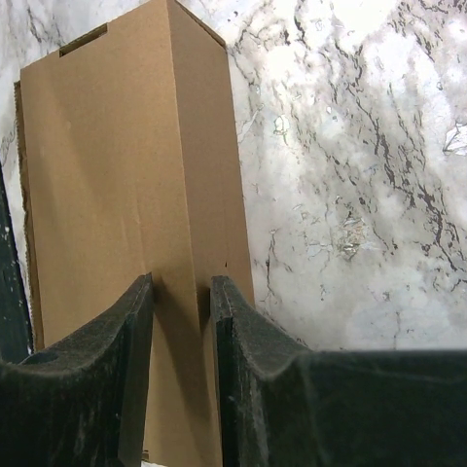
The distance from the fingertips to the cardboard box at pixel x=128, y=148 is 2.3 inches.
